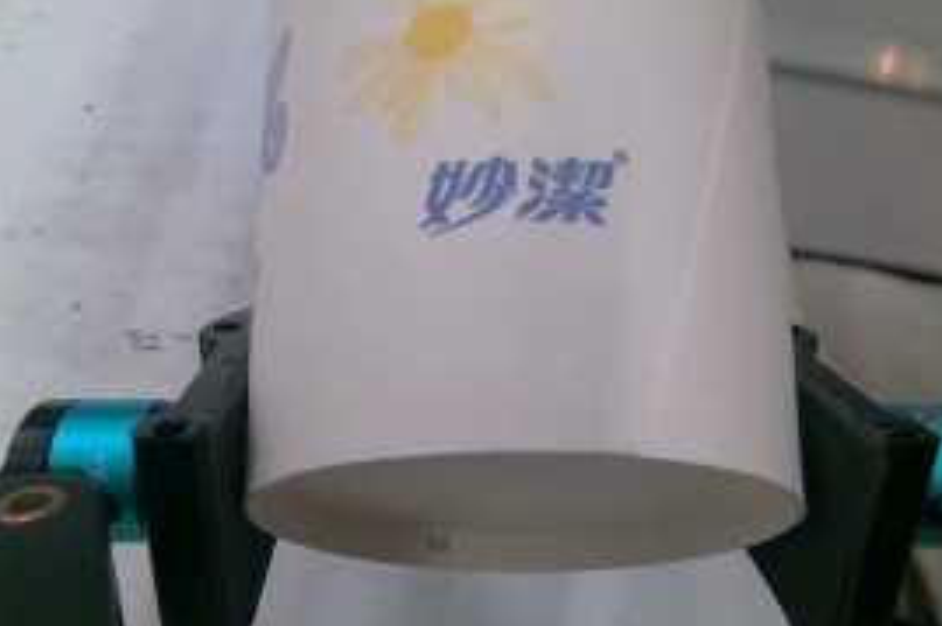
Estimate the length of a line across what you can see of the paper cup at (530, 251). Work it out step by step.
Real size ≈ 5.7 cm
Endpoints: (257, 251), (786, 251)
Size in pixels = 786 - 257 = 529 px
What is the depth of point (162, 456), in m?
0.075
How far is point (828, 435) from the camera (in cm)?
8.3
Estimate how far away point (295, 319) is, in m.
0.077
